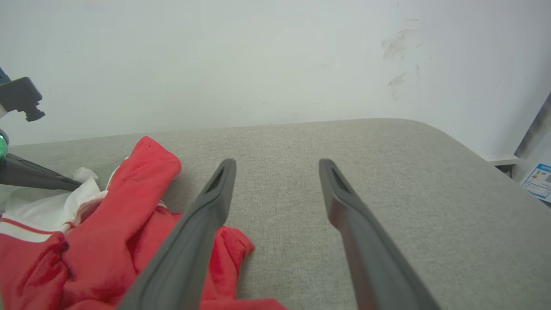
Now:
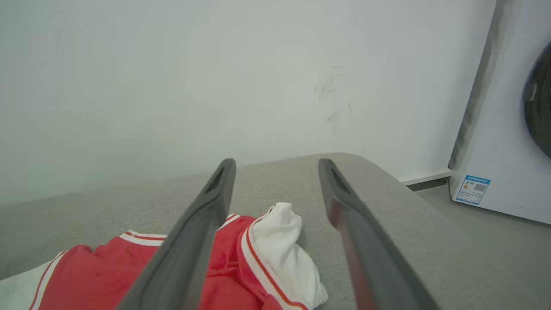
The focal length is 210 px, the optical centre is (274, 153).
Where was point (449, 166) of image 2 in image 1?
[516, 153]
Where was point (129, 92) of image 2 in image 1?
[183, 37]
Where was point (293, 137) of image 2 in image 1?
[347, 100]
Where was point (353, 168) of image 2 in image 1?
[425, 135]
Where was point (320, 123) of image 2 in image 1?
[380, 87]
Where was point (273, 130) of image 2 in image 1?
[326, 90]
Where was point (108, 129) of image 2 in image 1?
[161, 76]
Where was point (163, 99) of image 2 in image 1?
[217, 47]
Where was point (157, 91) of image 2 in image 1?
[211, 37]
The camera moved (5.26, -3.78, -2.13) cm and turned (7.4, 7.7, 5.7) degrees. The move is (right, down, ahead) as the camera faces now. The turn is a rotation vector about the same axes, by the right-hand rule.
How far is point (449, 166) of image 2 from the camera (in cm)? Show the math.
Same point in image 1: (516, 153)
Lens distortion: too large to triangulate
Depth ≈ 83.7 cm
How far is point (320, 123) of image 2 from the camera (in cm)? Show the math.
Same point in image 1: (380, 87)
Lens distortion: small
Without the rotation = (380, 87) rotated by (-7.4, -7.7, -5.7) degrees = (339, 111)
Shift in x = 339 - 320 = 19 px
Pixels from centre = 339 - 274 = 65 px
Depth = (focal length * move right - pixels from centre * move ahead) / shift = (210 * 5.26 - 65 * (-2.13)) / 19 = (1104.6 - (-138.45)) / 19 = 1243.05 / 19 = 65.4 cm
